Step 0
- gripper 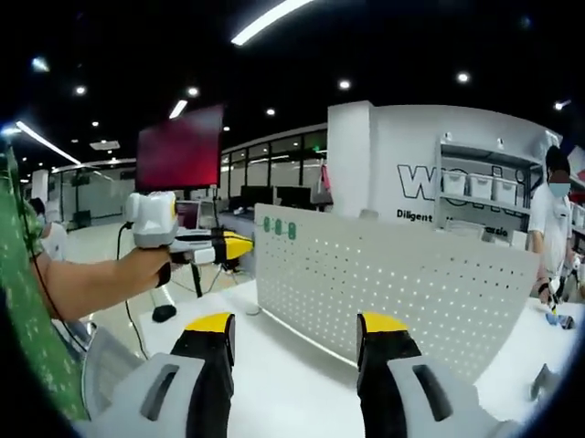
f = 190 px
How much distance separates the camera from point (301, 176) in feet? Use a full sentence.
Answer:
Seen from the camera, point (301, 176) lies at a depth of 13.5 ft.
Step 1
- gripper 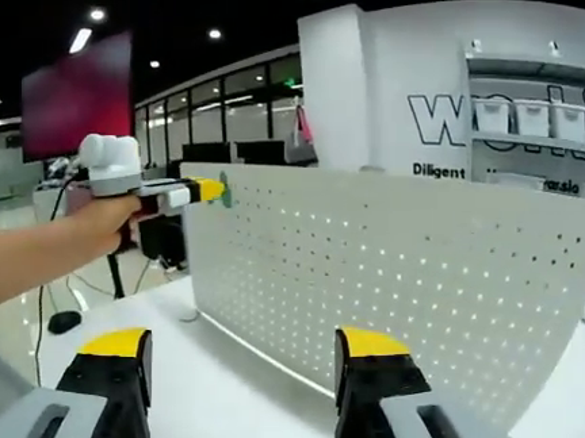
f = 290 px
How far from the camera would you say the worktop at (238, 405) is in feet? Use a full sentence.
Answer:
The worktop at (238, 405) has a depth from the camera of 1.3 ft.
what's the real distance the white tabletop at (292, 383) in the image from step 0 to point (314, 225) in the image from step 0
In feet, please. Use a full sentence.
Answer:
The distance separating the white tabletop at (292, 383) in the image from step 0 and point (314, 225) in the image from step 0 is roughly 1.3 ft.
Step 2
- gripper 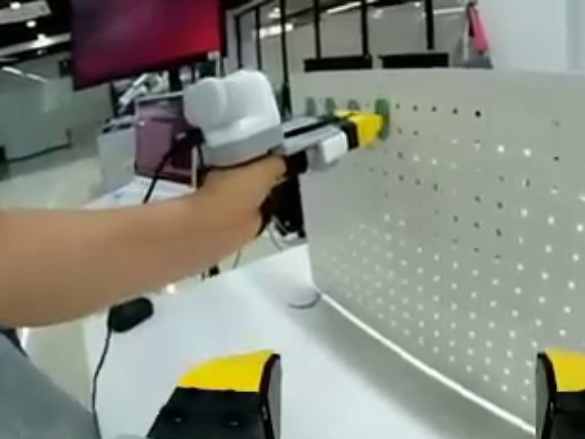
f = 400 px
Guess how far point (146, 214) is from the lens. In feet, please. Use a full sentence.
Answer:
Looking through the camera, point (146, 214) is about 1.0 ft away.
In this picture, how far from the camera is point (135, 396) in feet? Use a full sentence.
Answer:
Along the camera's viewing axis, point (135, 396) is 1.7 ft out.
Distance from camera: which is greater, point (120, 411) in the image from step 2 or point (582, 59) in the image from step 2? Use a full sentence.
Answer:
Looking at point (120, 411) in the image from step 2 and point (582, 59) in the image from step 2, the one further back is point (582, 59) in the image from step 2.
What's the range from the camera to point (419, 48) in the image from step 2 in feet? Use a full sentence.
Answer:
Looking through the camera, point (419, 48) in the image from step 2 is about 12.3 ft away.
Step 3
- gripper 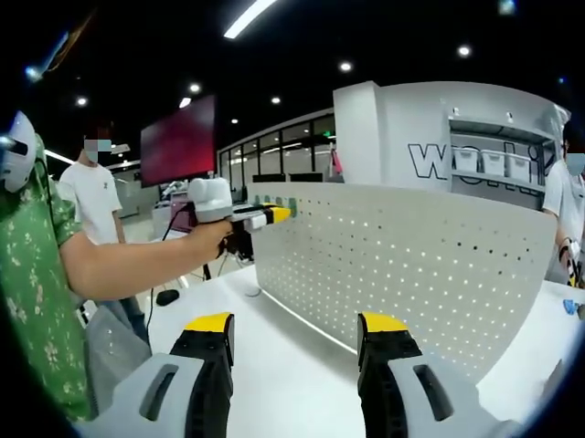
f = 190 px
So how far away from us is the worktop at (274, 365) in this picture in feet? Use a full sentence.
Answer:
Measured from the camera, the worktop at (274, 365) is 1.1 ft away.
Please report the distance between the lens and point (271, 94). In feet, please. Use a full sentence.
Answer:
The distance between the lens and point (271, 94) is 10.5 ft.
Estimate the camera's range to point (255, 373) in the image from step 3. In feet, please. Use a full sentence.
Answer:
From the lens, point (255, 373) in the image from step 3 is about 1.0 ft away.
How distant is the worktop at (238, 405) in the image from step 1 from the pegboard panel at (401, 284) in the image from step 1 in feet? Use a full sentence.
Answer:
The vector from the pegboard panel at (401, 284) in the image from step 1 to the worktop at (238, 405) in the image from step 1 has a length of 1.1 ft.
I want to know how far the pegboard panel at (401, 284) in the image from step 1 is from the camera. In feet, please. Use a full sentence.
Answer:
The range from the camera to the pegboard panel at (401, 284) in the image from step 1 is 1.0 ft.
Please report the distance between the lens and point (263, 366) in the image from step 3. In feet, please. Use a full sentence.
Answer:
Looking through the camera, point (263, 366) in the image from step 3 is about 1.1 ft away.
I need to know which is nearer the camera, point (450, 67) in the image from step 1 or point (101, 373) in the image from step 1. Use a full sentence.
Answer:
Comparing point (450, 67) in the image from step 1 with point (101, 373) in the image from step 1, the nearer to the camera is point (101, 373) in the image from step 1.
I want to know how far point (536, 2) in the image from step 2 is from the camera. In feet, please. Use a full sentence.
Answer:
Along the camera's viewing axis, point (536, 2) in the image from step 2 is 6.3 ft out.
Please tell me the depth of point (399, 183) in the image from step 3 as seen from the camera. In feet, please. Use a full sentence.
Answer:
Point (399, 183) in the image from step 3 appears at a camera distance of 7.8 ft.
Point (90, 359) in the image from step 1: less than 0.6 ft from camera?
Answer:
Yes.
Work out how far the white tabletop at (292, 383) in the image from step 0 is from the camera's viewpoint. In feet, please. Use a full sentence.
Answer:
Looking through the camera, the white tabletop at (292, 383) in the image from step 0 is about 1.1 ft away.
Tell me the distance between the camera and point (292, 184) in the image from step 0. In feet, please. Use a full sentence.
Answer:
Point (292, 184) in the image from step 0 appears at a camera distance of 14.1 ft.
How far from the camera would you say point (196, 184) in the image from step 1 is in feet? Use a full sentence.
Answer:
The distance between the camera and point (196, 184) in the image from step 1 comes out to 1.2 ft.
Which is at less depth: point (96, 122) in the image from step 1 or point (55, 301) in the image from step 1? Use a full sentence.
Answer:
From the camera's viewpoint, the closer of point (96, 122) in the image from step 1 and point (55, 301) in the image from step 1 is point (96, 122) in the image from step 1.
